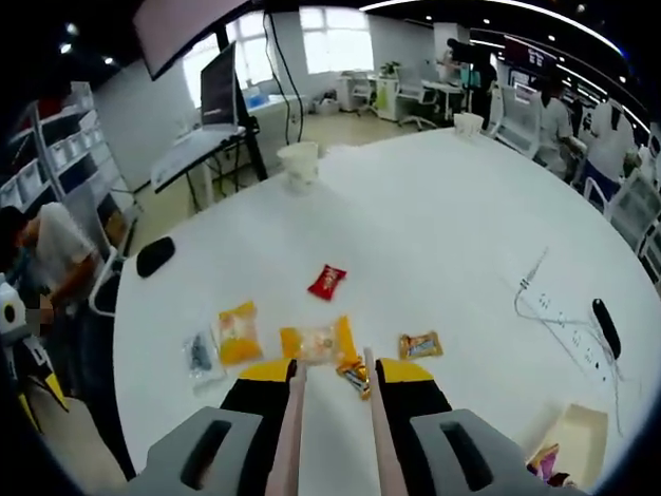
I'd like to know which is nearer the camera: the table @ (459, 237) or the snack @ (354, 377).
[A] the table
[B] the snack
B
depth from camera for the spot at pixel (339, 84)
[A] 73.7 centimetres
[B] 211.4 centimetres
[C] 124.9 centimetres
[D] 357.9 centimetres
D
From where this photo was taken, how far away is the spot at pixel (385, 308)?
[A] 91.0 centimetres
[B] 36.8 centimetres
[C] 23.3 centimetres
[D] 57.8 centimetres
C
For the spot at pixel (177, 364) and the spot at pixel (517, 210), whose distance to the camera is larger?
[A] the spot at pixel (517, 210)
[B] the spot at pixel (177, 364)
A
What's the distance from my viewpoint to the spot at pixel (319, 260)?
[A] 14.4 centimetres
[B] 7.0 centimetres
[C] 3.5 centimetres
[D] 29.4 centimetres
D
The spot at pixel (203, 84) or the spot at pixel (316, 152), which one's closer?
[A] the spot at pixel (316, 152)
[B] the spot at pixel (203, 84)
A
Give an estimate of the distance between the snack @ (354, 377) and the spot at pixel (517, 210).
[A] 20.0 centimetres
[B] 42.0 centimetres
B
